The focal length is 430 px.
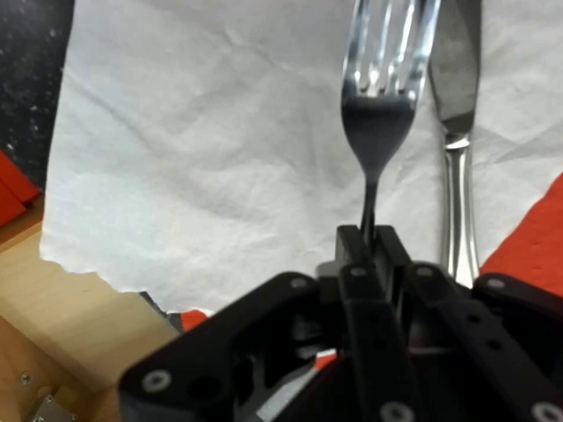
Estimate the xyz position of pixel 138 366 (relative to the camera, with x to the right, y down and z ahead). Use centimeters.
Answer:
(-2.9, 3.2, 8.9)

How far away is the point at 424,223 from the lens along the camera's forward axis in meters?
0.191

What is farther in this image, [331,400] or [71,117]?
[71,117]

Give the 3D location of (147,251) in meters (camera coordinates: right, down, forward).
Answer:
(-0.063, 0.019, 0.203)

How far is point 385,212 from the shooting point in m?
0.189

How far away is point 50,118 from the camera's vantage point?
0.569ft

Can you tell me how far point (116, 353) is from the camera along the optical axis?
18.10 inches

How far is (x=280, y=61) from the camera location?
0.519 feet

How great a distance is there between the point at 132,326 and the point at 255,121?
0.342m

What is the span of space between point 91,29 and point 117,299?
0.322m

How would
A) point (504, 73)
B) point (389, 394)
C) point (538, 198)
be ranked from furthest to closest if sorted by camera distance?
1. point (538, 198)
2. point (504, 73)
3. point (389, 394)

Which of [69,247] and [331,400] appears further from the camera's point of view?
[69,247]

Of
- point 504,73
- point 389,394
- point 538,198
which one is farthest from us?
point 538,198

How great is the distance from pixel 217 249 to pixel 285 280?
0.086 metres

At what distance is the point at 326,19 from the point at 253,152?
0.057 m

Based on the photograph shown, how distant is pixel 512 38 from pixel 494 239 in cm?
8.8

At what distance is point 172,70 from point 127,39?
18mm

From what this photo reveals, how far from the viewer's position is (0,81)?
167 mm

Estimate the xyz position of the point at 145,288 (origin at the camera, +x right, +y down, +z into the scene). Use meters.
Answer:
(-0.067, 0.038, 0.212)

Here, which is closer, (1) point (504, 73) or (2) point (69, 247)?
(1) point (504, 73)

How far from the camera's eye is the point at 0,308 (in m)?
0.432

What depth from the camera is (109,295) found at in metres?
0.420

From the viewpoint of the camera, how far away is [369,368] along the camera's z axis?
0.261ft
